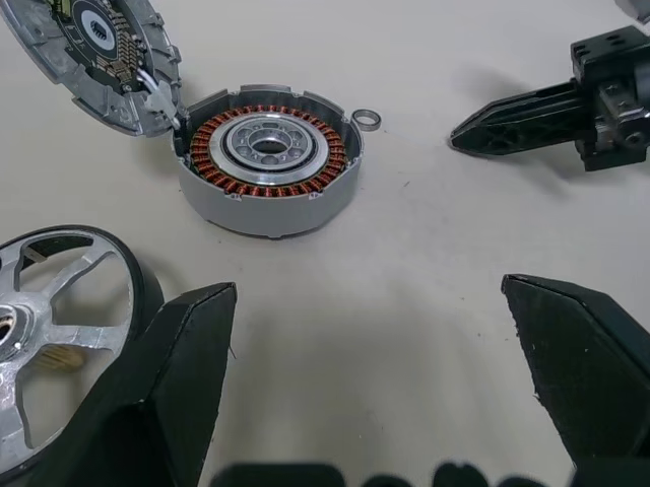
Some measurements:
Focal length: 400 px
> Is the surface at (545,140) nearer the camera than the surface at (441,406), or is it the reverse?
The surface at (441,406) is closer to the camera.
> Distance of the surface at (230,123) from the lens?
Estimated at 19.9 cm.
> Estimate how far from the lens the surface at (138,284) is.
About 12.5 cm from the camera.
